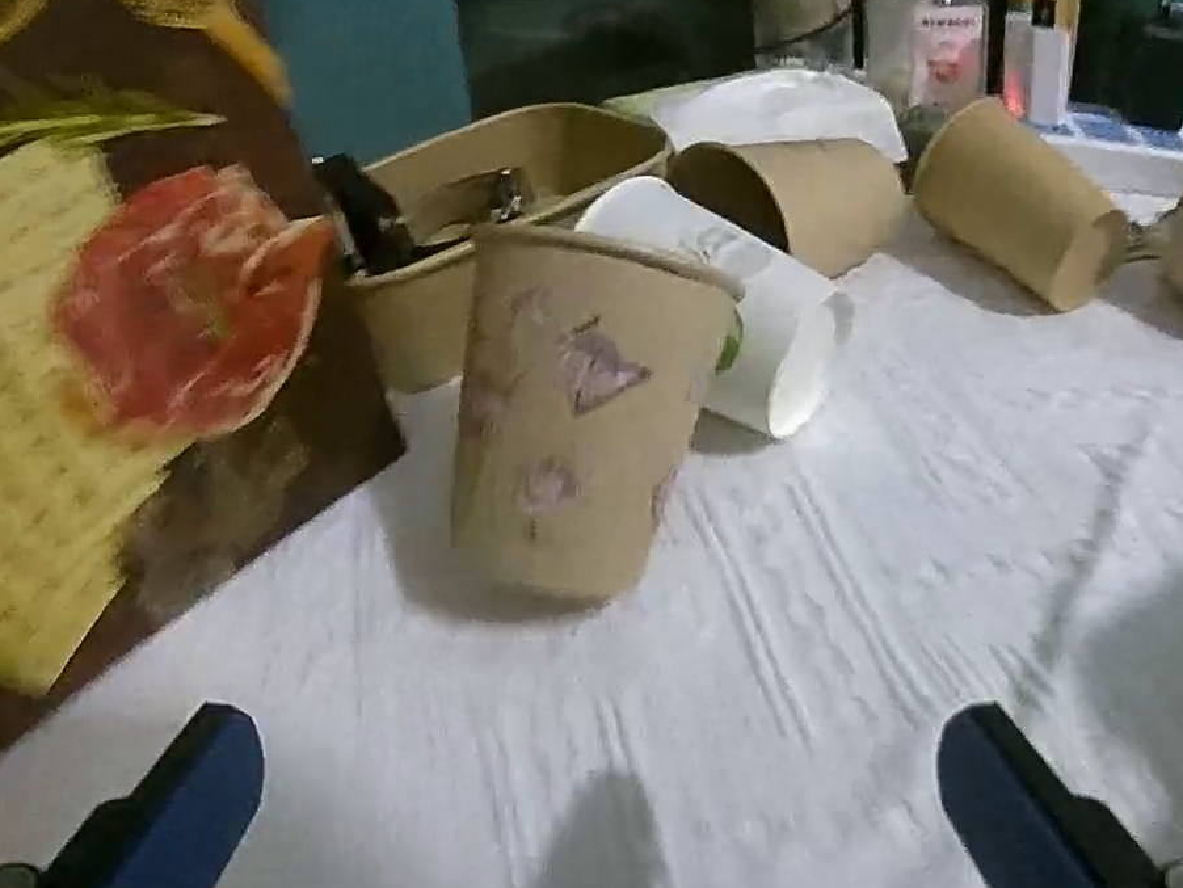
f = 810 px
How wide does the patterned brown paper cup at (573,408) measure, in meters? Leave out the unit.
0.059
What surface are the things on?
A wrinkled white covering
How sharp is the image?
Somewhat blurry and grainy
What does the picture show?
A gripper's two jaws face a brown paper cup with purplish markings, with other paper cups, a brown container and a painted panel around it.
